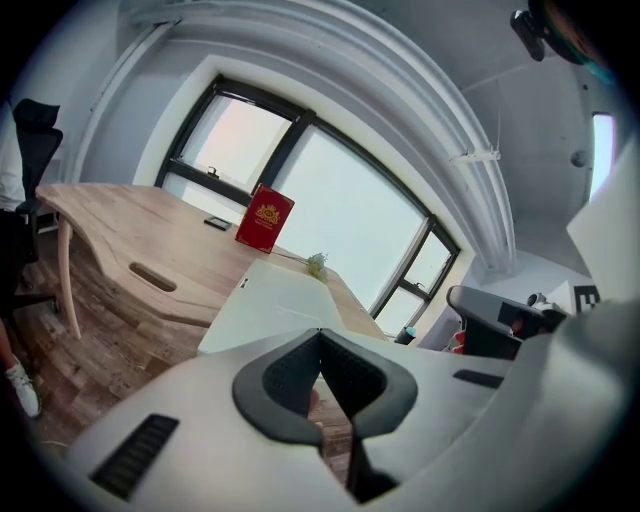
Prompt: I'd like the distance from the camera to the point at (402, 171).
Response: 1.17 m

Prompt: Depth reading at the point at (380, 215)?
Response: 1.45 m

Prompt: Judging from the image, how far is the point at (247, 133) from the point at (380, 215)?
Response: 1.43 m

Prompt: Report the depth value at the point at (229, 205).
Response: 1.10 m

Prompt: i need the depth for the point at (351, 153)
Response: 1.21 m

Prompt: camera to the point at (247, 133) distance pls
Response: 0.97 m

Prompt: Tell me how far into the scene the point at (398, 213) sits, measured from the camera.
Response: 1.49 m

